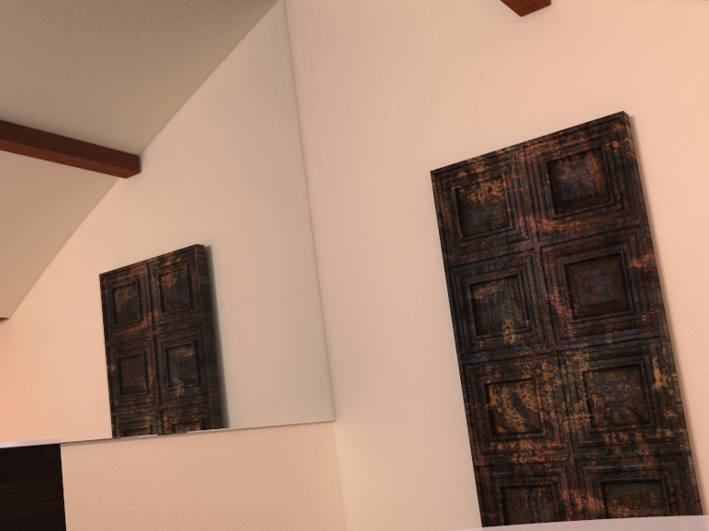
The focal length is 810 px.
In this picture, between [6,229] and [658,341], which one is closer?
[6,229]

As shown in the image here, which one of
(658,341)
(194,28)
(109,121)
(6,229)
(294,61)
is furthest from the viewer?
(294,61)

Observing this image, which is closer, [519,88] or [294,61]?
[519,88]

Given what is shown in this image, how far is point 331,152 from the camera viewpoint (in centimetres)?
306

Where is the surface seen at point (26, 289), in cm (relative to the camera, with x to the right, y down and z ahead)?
(-82, 6, 203)

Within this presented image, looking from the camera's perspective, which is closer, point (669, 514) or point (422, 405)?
point (669, 514)

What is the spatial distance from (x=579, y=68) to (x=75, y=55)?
1482mm

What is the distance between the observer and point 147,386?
2.26 m

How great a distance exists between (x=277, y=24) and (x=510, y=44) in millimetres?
991

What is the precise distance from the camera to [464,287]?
2.58 meters

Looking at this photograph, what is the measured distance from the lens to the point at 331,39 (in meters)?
3.14

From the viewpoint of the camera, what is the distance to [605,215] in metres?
2.33

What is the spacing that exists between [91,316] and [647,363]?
59.5 inches

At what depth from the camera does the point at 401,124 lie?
288 cm

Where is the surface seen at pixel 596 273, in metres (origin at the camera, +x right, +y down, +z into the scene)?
(0.69, 0.02, 2.32)

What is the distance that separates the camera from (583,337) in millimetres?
2334

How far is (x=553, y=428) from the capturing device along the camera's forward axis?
7.70ft

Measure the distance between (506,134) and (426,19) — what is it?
556mm

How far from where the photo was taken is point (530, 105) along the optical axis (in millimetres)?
2600

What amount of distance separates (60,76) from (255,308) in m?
0.91

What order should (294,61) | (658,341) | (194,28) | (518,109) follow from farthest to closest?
(294,61)
(194,28)
(518,109)
(658,341)

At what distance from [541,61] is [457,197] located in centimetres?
49

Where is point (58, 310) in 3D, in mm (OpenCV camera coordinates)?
(-760, 116, 2090)
